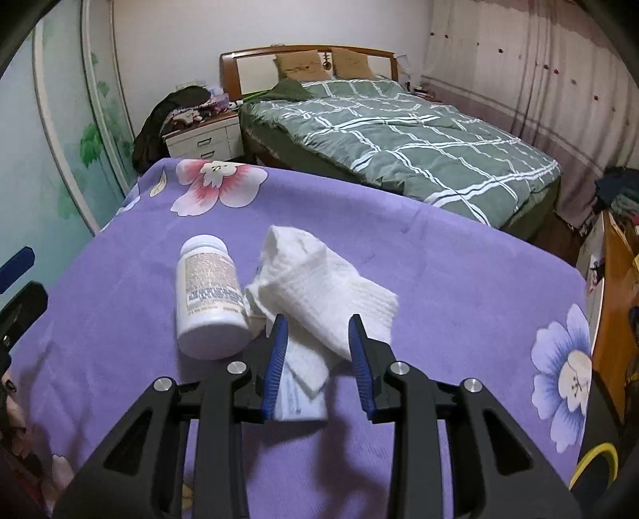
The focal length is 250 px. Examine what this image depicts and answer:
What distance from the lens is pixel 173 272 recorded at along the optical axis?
0.665 feet

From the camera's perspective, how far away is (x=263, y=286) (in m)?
0.13

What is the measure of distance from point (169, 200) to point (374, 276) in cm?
28.0

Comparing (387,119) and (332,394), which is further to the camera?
(387,119)

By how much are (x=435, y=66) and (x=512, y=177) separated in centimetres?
265.0

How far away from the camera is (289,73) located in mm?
1615

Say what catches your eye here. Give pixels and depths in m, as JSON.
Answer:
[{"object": "purple flowered cloth", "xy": [459, 272], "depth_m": 0.183}, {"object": "white pill bottle", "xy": [210, 296], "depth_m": 0.131}, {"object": "crumpled white paper towel", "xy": [324, 288], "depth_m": 0.144}, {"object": "flat pale packet", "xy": [300, 403], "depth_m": 0.102}]

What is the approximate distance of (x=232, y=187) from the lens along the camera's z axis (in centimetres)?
27.2

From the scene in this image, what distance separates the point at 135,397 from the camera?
0.399 feet

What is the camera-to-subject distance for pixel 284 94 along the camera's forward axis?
57.73 inches

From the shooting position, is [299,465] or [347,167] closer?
[299,465]

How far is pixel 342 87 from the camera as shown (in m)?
1.67

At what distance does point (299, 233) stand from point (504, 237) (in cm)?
20.4

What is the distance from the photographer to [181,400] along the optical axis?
0.06 m

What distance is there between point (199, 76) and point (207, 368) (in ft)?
7.50

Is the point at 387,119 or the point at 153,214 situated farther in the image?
the point at 387,119

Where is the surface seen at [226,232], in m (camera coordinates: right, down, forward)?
(-0.091, -0.030, 0.237)

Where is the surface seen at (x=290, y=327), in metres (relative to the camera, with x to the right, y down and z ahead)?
(-0.014, 0.036, 0.127)
